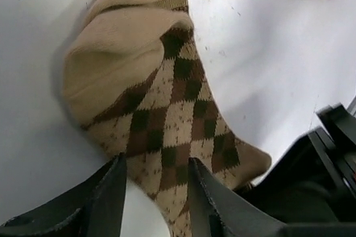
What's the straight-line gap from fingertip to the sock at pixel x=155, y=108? roughly 31 mm
